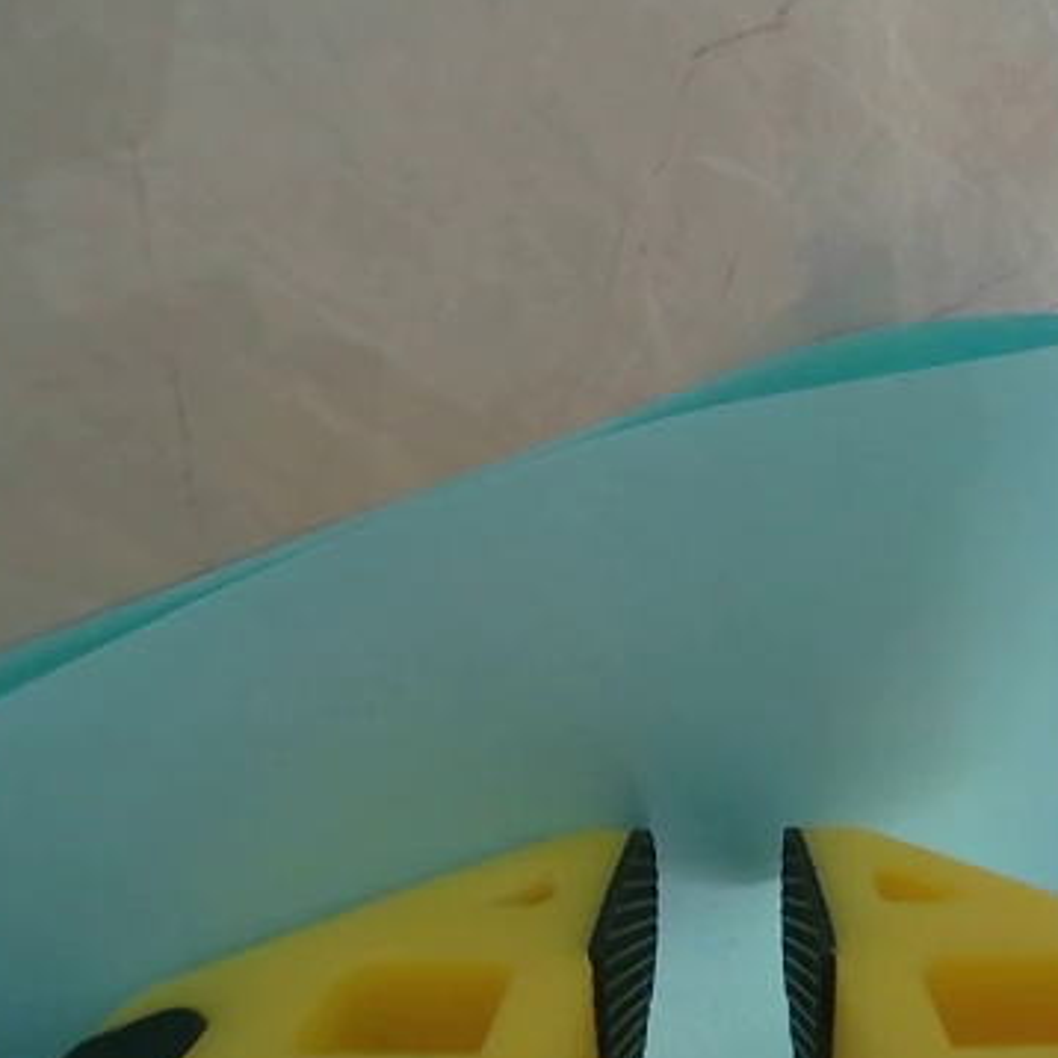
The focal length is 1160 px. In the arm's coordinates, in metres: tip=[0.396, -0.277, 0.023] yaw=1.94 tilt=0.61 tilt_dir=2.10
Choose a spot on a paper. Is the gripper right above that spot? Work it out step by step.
Paper: pixel (799, 595)
Where the gripper would land: (694, 866)
Offset right in the image ≈ 0.009 m
Offset up in the image ≈ 0.023 m
Image right, in the arm's axes = (cos(yaw), sin(yaw)) = (cos(1.94), sin(1.94)) = (-0.361, 0.933)
Image up, in the arm's axes = (-sin(yaw), cos(yaw)) = (-0.933, -0.361)
Move = offset right × image right + offset up × image up = 0.009 × (-0.361, 0.933) + 0.023 × (-0.933, -0.361) = (-0.025, 0.000) m
Goal = tip + move = (0.396, -0.277) + (-0.025, 0.000) = (0.371, -0.277) m
Distance to move = √((-0.025)² + 0.000²) = 0.025 m
Lined up (within 0.02 m)? 0.025 ≥ 0.02, so no
